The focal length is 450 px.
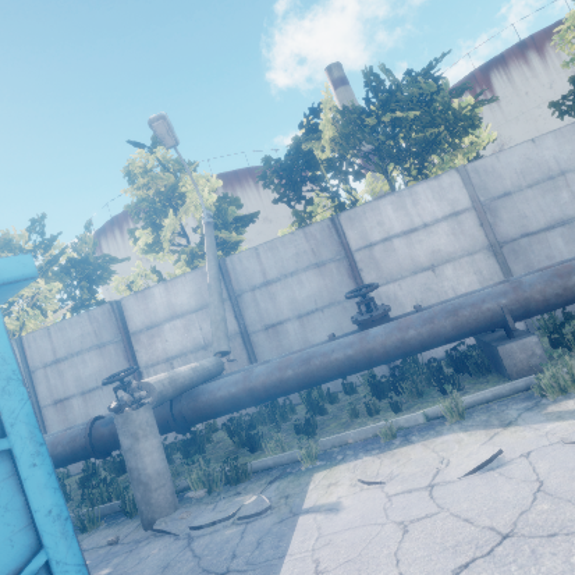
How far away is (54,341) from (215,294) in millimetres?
4756

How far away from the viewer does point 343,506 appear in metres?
4.59

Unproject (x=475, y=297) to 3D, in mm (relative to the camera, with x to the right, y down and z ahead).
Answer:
(2815, 112, 6851)

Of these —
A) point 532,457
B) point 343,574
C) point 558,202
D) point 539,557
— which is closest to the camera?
point 539,557

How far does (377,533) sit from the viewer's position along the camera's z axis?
12.7 ft

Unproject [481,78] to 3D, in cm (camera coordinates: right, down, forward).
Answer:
(3217, -3500, 7220)

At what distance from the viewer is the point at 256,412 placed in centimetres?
957

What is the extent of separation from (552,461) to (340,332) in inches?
244

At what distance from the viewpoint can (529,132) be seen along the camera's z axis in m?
69.6

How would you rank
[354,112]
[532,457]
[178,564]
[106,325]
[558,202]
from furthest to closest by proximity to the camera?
[354,112] → [106,325] → [558,202] → [178,564] → [532,457]

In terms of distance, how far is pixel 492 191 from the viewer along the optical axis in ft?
31.2

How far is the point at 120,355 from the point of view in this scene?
11.0 meters

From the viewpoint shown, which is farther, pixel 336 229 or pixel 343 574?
pixel 336 229

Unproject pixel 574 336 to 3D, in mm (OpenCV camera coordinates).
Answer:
(4293, 692, 6950)

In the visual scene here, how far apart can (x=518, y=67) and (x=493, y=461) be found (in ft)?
268

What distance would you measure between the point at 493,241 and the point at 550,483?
6651 mm

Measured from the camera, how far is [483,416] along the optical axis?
18.5 feet

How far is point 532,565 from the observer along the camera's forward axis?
291cm

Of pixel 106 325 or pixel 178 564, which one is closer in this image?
pixel 178 564

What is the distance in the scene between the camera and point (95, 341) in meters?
11.2

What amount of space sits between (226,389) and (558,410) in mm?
4631

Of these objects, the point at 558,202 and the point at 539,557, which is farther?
the point at 558,202

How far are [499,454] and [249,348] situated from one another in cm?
674
